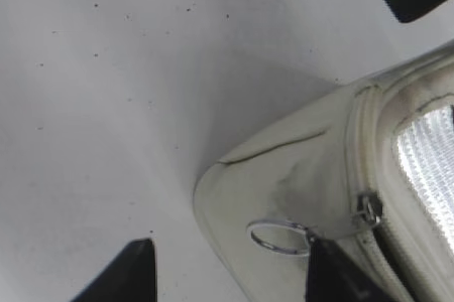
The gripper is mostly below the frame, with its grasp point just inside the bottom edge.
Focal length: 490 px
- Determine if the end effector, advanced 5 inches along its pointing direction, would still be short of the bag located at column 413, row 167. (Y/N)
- N.
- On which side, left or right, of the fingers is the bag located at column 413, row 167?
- Right.
